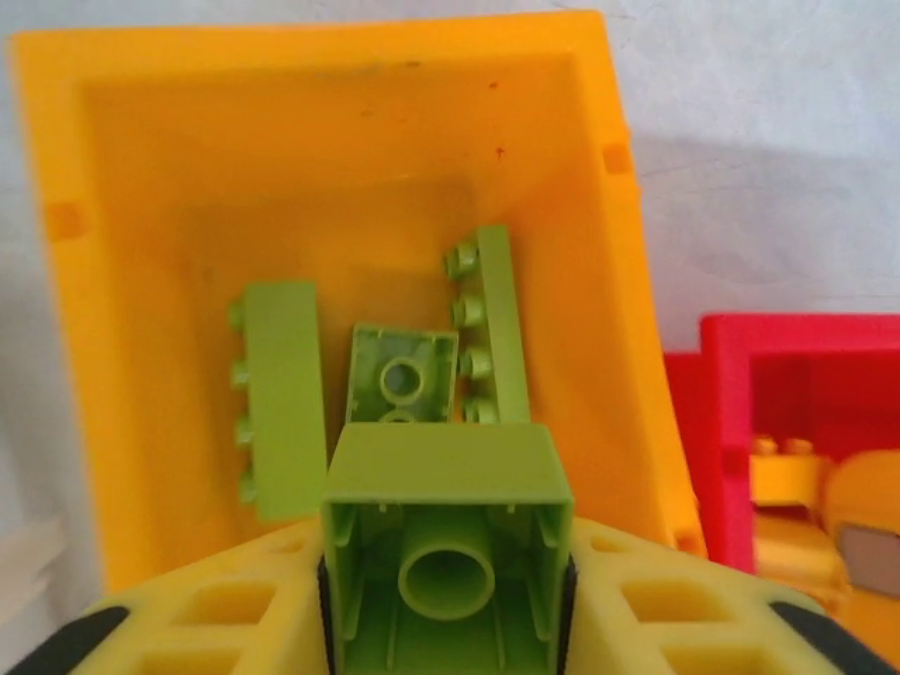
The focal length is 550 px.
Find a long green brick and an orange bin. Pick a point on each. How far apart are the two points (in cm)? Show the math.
Long green brick: pixel (279, 371), depth ≈ 14.7 cm
Orange bin: pixel (211, 161), depth ≈ 13.5 cm
Offset across the image ≈ 5.4 cm
Depth offset = 14.7 - 13.5 = 1.2 cm
Distance = √(offset across the image² + depth offset²) = √(5.4² + 1.2²) = 5.5 cm
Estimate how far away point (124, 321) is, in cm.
10.7
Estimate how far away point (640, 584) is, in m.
0.068
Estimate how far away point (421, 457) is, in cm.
7.7
